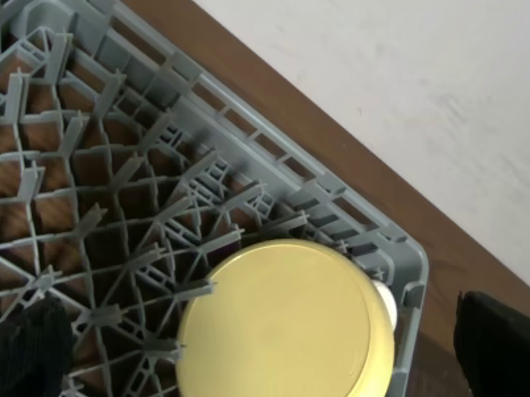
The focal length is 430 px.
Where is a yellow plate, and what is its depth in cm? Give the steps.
Location: (288, 340)
Edges: (182, 321), (388, 321)
Apparent size = 388 - 182 = 206 px
Actual size ≈ 17.0 cm
Depth = focal length · actual size / apparent size = 430 · 17.0 / 206 = 35.5 cm
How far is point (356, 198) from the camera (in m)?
0.456
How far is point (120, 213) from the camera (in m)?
0.405
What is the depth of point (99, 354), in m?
0.357
